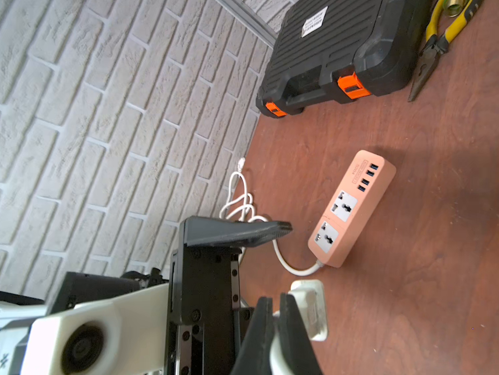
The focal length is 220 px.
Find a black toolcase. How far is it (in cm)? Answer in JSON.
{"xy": [351, 34], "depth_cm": 34.4}
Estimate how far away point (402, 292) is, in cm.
25.5
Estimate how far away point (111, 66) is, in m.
0.543
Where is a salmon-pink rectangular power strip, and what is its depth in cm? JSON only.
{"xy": [368, 176], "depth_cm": 29.8}
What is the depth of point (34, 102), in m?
0.480
